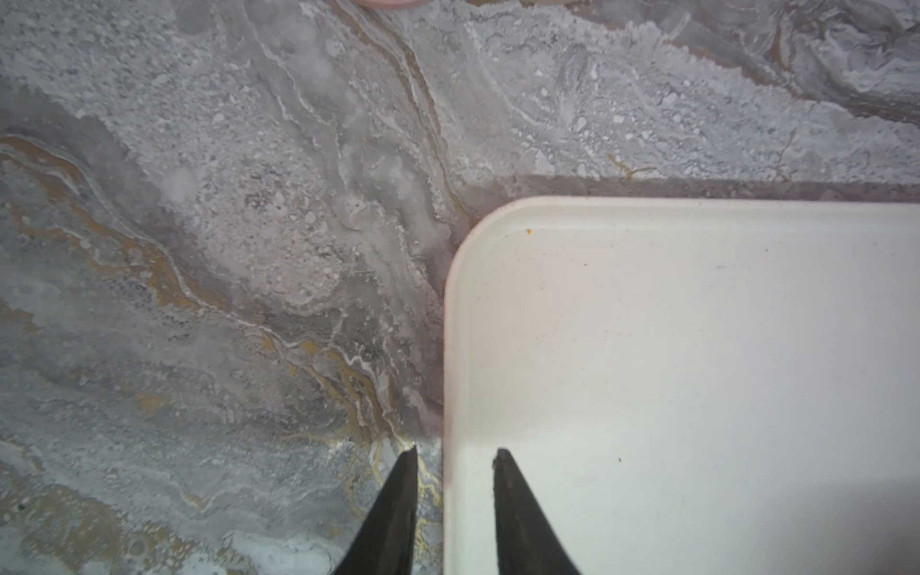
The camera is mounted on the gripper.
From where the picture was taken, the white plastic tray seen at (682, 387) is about 5 inches away.
